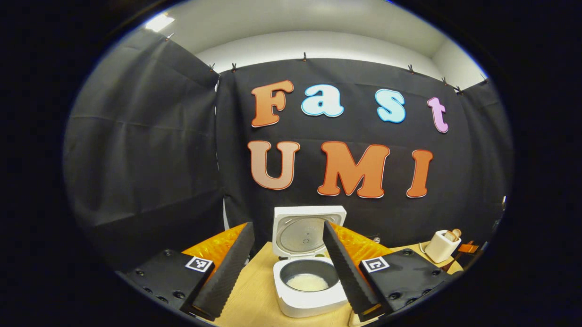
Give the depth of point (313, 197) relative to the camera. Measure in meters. around 0.782 m
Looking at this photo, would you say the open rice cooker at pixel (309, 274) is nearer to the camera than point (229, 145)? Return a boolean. true
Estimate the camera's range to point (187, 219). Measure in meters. around 0.604 m
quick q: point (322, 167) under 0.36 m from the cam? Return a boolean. false
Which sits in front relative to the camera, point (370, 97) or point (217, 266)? point (217, 266)
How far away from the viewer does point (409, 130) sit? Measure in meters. around 0.625 m
